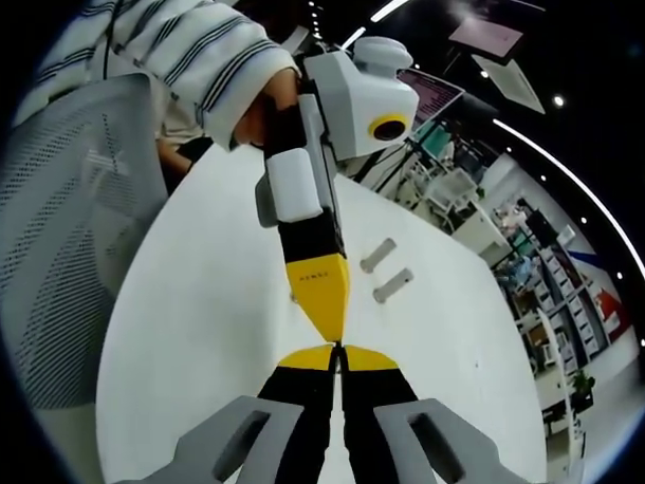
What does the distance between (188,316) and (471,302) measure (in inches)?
24.98

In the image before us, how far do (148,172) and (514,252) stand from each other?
4106 millimetres

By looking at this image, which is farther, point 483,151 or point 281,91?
point 483,151

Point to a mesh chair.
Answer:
(70, 233)

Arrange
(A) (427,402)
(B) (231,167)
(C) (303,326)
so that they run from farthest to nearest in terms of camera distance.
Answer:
(B) (231,167) > (C) (303,326) > (A) (427,402)

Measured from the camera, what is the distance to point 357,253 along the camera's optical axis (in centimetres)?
37.4

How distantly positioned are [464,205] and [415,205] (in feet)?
4.049

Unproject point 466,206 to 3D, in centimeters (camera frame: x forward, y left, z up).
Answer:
(314.2, -238.7, 60.8)

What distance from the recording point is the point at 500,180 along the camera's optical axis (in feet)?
13.591

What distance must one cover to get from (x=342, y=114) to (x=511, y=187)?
6094 millimetres

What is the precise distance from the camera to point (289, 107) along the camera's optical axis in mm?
104

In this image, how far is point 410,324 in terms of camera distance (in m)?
0.322

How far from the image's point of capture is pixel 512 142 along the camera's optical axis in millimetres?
3865

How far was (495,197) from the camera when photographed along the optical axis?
417.3cm

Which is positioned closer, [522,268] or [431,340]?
[431,340]

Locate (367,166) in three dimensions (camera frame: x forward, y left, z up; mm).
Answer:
(862, -180, 308)

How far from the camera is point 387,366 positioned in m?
0.080

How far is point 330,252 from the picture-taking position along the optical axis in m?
0.100
